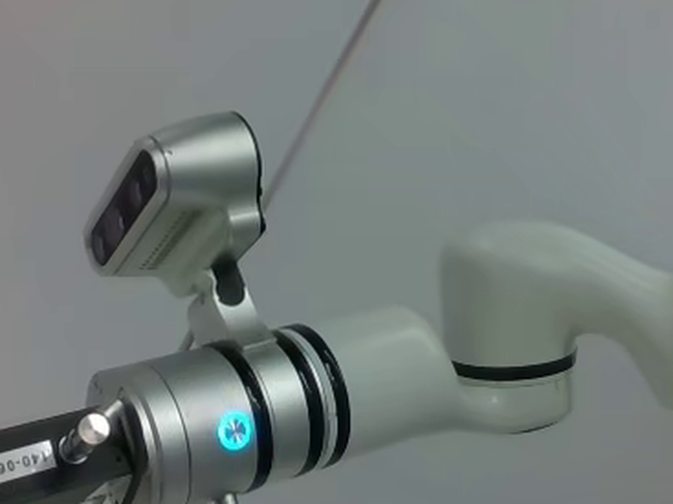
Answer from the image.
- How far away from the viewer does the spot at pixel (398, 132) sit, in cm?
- 84.3 centimetres
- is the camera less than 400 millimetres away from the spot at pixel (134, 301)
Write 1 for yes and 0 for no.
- 0
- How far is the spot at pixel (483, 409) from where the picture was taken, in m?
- 0.493 metres
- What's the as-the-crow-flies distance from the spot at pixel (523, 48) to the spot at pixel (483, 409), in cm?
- 42.2 centimetres
